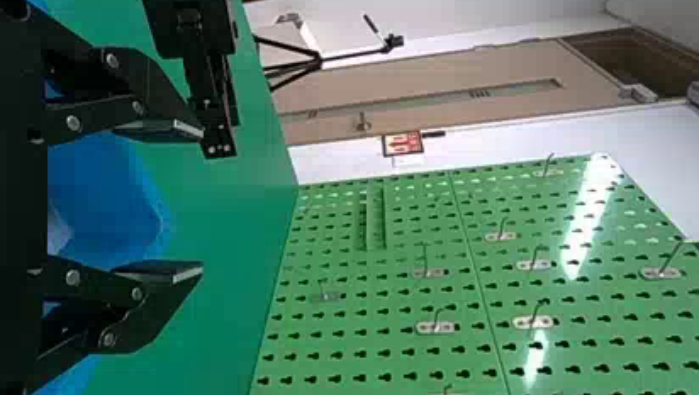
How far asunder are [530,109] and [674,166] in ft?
2.12

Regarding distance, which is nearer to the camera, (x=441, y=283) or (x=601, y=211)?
(x=441, y=283)

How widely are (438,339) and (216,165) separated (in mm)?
566

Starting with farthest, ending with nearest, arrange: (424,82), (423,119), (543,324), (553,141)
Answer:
(424,82), (423,119), (553,141), (543,324)

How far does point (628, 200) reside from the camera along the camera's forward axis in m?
0.96

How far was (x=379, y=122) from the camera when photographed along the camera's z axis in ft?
5.98

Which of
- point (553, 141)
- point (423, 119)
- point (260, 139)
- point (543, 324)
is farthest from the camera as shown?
point (423, 119)

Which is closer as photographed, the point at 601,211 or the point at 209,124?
the point at 209,124

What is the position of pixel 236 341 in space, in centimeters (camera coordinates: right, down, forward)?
(-21.8, 27.8, 70.4)

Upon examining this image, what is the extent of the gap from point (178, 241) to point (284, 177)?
0.56 metres

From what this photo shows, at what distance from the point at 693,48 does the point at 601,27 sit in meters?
0.71

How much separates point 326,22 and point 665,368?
114.55 inches

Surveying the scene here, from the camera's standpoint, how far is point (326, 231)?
1.07 m

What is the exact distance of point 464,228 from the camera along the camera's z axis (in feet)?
3.23

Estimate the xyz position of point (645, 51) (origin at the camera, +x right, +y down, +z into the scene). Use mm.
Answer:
(1696, -837, 2061)

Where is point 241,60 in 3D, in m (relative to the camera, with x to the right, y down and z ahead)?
(-0.259, -0.330, 0.884)

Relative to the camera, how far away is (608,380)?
0.64m

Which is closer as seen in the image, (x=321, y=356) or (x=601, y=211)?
(x=321, y=356)

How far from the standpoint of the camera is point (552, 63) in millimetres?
2120

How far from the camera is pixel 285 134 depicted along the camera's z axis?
75.19 inches

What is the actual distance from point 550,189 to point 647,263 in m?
0.31

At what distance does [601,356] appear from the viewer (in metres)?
0.67

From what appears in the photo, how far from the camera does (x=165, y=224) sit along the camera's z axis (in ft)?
1.20
